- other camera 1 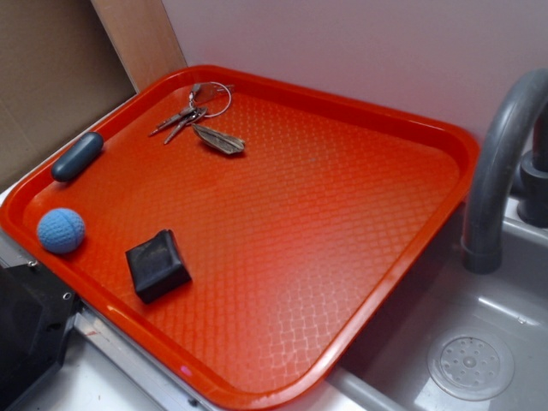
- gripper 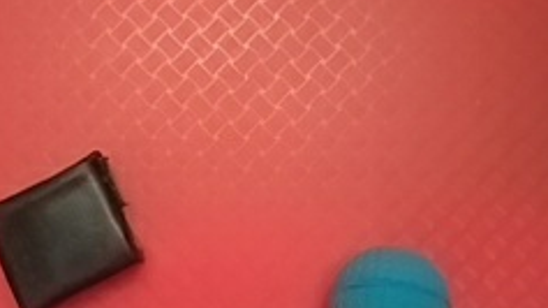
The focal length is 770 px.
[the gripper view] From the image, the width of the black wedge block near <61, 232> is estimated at 0.05 m.
